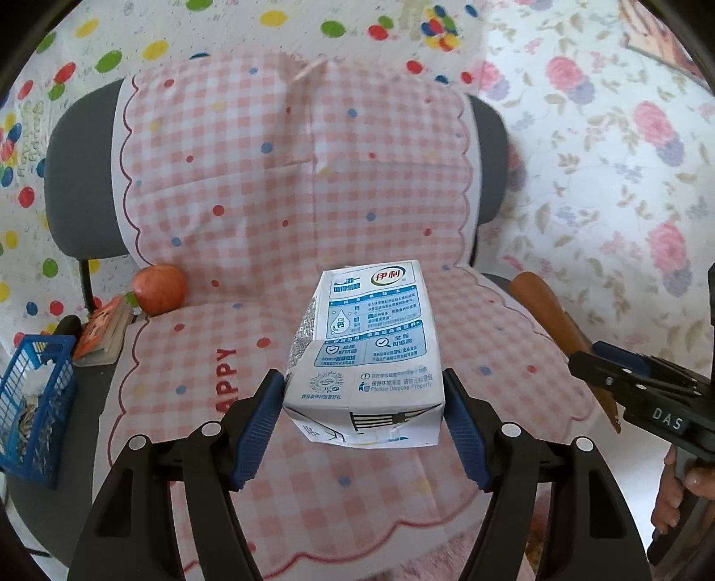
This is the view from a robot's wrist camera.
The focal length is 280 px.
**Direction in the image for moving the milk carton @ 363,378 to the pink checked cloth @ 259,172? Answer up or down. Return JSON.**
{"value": "up"}

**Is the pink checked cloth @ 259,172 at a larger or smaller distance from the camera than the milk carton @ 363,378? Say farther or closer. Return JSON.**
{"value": "farther"}

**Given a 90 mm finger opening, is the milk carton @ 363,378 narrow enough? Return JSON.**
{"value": true}

